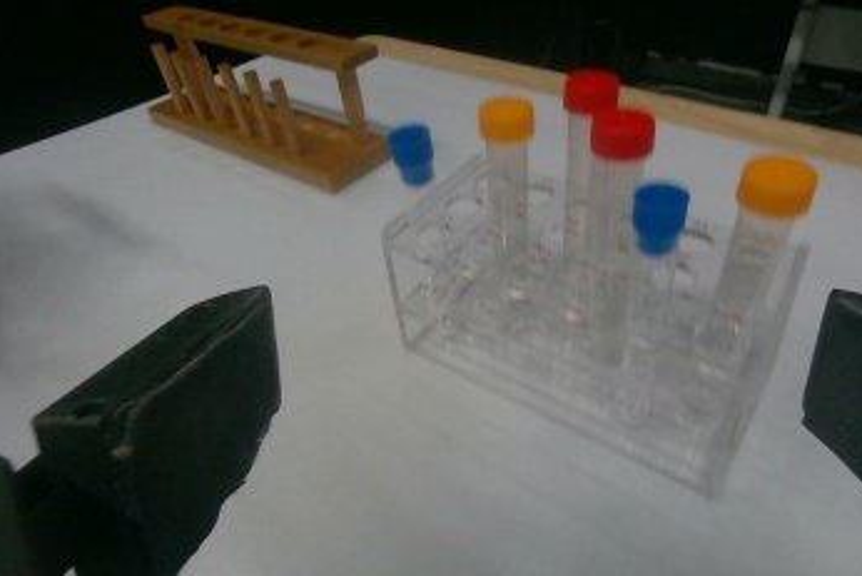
How long would a straight line from the wooden rack located at x=322, y=150 to the blue cap located at x=658, y=200 be? Tell me briefly.
They're about 30.9 cm apart.

Let me know the length of the blue cap located at x=658, y=200. Tell me briefly.
Roughly 2.2 cm at its longest.

Before I do anything, I need to know how wide the blue cap located at x=658, y=200 is. Tell me briefly.
Roughly 1.4 cm.

Width across the red cap located at x=624, y=125, please. Tell me briefly.
Just about 1.9 cm.

Could you figure out which of the wooden rack and the blue cap located at x=658, y=200 is farther away? Tell me briefly.
The wooden rack is the more distant one.

How far does the red cap located at x=624, y=125 lie from the point of view of this shot? Tell me briefly.
17.3 cm, roughly.

